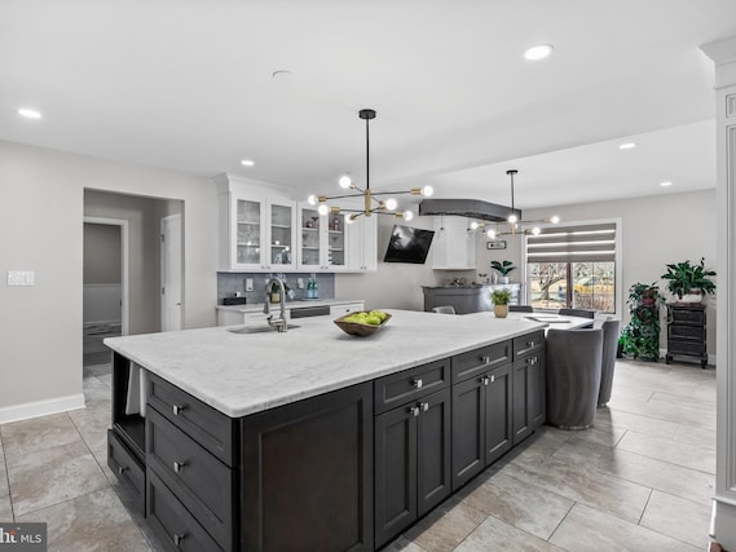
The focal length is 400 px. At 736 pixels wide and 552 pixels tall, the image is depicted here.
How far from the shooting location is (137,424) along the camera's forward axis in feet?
7.67

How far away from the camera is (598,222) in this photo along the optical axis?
662 centimetres

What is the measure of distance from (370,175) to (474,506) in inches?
135

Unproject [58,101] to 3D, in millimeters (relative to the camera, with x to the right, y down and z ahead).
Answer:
(-2093, -1182, 2731)

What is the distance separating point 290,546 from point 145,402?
0.96 metres

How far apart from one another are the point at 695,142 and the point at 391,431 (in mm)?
4054

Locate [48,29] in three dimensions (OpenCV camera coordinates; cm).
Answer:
(-153, -119, 194)

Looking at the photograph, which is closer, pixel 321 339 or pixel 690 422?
pixel 321 339

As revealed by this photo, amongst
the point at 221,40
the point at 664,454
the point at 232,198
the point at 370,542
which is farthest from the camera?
the point at 232,198

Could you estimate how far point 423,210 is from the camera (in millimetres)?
6481

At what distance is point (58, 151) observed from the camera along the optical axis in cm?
383

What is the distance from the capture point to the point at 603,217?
6569mm

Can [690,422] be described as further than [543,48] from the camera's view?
Yes

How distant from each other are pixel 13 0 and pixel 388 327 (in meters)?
2.54

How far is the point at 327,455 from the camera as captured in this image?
4.89 feet

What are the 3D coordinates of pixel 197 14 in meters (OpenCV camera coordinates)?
(-0.78, -1.19, 1.83)

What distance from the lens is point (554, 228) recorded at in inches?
281

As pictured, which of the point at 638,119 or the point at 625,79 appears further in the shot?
the point at 638,119

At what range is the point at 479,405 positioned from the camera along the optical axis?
7.65 feet

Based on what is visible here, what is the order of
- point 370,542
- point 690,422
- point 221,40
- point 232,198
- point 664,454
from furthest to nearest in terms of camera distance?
1. point 232,198
2. point 690,422
3. point 664,454
4. point 221,40
5. point 370,542

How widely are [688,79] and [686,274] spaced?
417 centimetres

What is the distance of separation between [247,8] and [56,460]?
121 inches

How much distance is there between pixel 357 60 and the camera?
2.22m
